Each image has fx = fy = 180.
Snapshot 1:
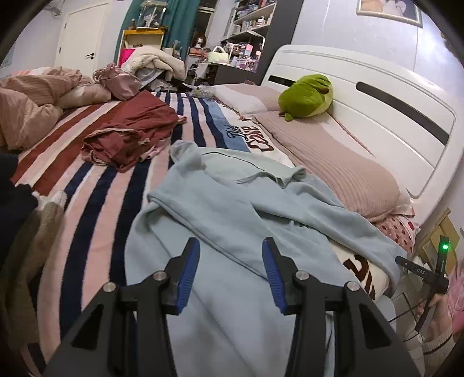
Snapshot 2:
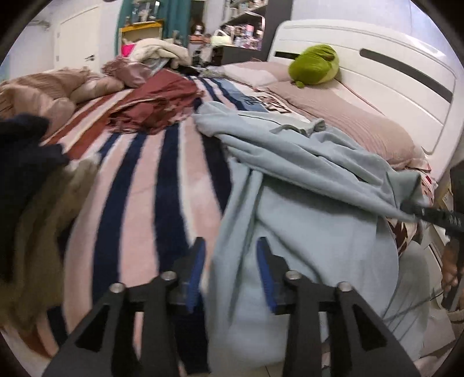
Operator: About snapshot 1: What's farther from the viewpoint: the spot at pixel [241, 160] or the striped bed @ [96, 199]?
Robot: the spot at pixel [241, 160]
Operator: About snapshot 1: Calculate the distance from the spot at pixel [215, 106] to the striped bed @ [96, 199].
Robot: ~862 millimetres
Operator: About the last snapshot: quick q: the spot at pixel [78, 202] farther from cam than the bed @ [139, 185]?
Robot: no
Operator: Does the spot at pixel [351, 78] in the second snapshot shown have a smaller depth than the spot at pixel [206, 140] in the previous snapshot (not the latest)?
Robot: no
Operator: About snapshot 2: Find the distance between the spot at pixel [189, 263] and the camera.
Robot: ~94 millimetres
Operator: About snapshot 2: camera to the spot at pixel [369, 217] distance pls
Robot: ~188 millimetres
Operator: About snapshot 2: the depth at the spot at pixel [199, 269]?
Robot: ~97 millimetres
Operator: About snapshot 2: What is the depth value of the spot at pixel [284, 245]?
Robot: ~167 millimetres
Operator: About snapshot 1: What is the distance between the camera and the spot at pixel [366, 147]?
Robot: ~599 millimetres
